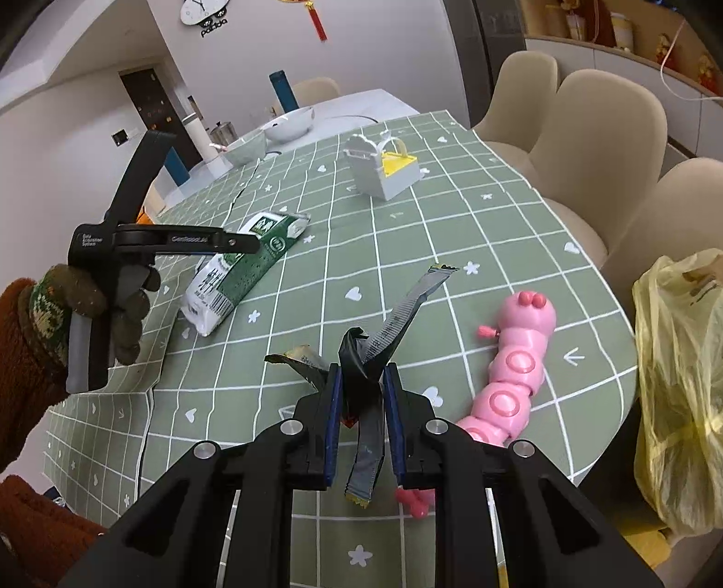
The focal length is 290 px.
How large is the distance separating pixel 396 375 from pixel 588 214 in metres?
0.88

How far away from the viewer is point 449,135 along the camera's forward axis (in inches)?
15.90

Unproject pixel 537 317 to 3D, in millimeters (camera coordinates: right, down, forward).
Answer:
(100, 12, 139)

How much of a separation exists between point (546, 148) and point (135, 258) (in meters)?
0.97

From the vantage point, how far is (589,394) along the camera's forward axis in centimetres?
12.6

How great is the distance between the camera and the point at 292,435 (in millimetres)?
72

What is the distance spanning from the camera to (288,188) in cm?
42.6

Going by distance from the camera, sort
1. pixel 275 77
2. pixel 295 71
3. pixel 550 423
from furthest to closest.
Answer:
pixel 295 71 → pixel 275 77 → pixel 550 423

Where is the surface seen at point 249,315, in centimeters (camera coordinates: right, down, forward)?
(-10.7, 2.0, 25.8)

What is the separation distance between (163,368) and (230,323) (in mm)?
100

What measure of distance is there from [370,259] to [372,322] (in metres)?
0.07

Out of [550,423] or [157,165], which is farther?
[157,165]

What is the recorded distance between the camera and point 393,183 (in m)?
0.31

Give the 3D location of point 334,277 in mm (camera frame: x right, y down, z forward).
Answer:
(-24, -15, 255)

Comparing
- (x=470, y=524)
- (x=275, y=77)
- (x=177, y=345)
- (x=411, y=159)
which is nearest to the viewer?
(x=470, y=524)

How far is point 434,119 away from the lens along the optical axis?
1.568 ft

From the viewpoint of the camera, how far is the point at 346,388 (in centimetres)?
11.3

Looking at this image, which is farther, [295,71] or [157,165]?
[295,71]

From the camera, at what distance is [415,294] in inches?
5.09

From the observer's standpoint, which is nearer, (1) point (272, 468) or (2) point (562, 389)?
(1) point (272, 468)

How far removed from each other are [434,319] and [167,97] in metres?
4.58

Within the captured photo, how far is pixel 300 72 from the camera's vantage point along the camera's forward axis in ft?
4.67

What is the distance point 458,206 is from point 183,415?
0.33 metres
